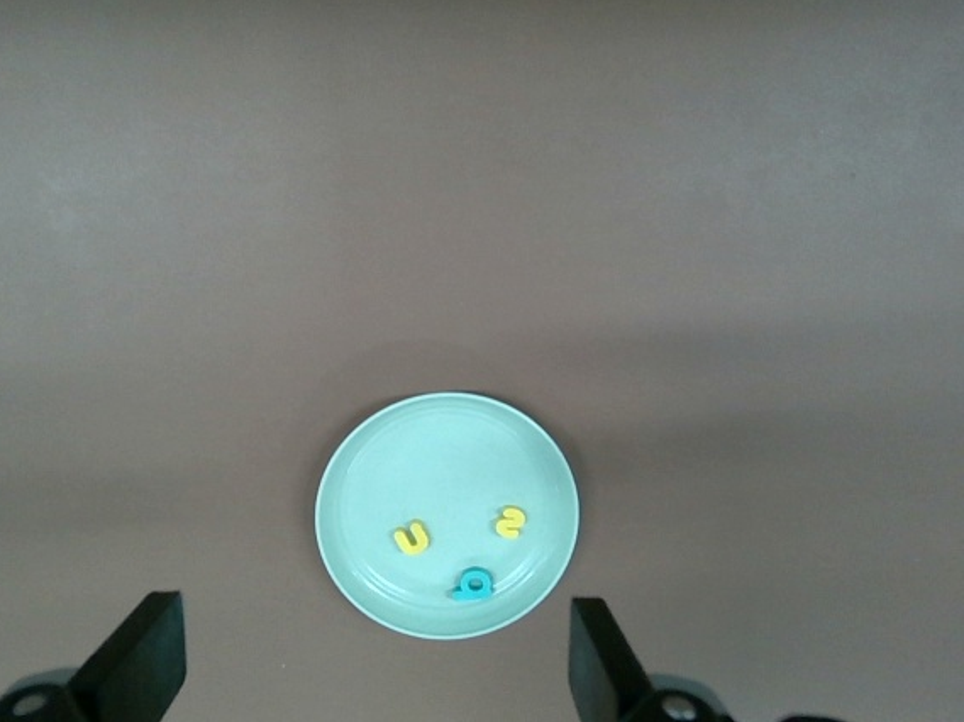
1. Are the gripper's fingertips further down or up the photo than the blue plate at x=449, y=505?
down
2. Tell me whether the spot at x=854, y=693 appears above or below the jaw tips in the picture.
below
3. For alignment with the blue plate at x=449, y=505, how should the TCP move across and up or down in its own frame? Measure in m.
right: 0.03 m, then down: 0.08 m
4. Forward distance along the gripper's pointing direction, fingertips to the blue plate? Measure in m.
0.34 m
